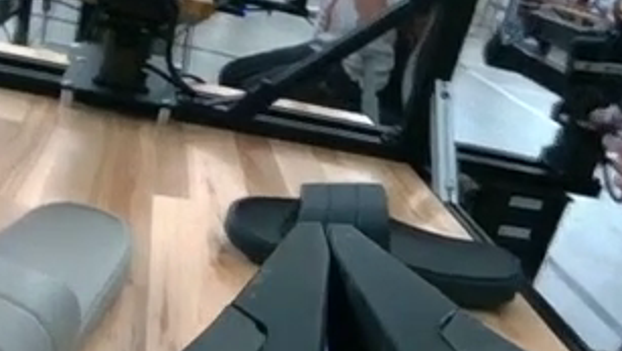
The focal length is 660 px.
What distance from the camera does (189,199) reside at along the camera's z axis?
22.80 inches

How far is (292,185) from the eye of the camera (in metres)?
0.674

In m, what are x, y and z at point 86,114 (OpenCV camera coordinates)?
(-0.246, -0.066, 0.701)

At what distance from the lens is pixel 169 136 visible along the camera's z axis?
0.703 metres

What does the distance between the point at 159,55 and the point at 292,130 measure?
0.599ft

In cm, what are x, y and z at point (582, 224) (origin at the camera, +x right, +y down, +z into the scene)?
(149.8, 26.5, 373.0)

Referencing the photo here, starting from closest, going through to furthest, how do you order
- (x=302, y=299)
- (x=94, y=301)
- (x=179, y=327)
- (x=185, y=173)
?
(x=302, y=299)
(x=94, y=301)
(x=179, y=327)
(x=185, y=173)

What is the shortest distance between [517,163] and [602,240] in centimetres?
298.3

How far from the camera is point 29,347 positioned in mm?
282

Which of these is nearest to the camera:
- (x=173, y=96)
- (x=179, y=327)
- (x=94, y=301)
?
(x=94, y=301)

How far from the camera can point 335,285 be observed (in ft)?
0.288

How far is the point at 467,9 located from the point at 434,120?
13.7 centimetres

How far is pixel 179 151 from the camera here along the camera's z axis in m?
0.674

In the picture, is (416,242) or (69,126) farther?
(69,126)

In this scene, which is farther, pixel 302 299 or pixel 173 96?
pixel 173 96

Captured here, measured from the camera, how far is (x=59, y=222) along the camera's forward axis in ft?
1.367

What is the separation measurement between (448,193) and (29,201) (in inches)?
17.80

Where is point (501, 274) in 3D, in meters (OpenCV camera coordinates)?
(0.156, 0.081, 0.553)

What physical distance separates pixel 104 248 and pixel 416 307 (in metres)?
0.365

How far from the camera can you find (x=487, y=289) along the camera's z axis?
535mm

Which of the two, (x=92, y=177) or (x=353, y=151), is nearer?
(x=92, y=177)

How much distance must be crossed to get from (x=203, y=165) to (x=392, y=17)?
0.936ft

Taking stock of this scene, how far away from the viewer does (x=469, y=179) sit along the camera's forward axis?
869 mm
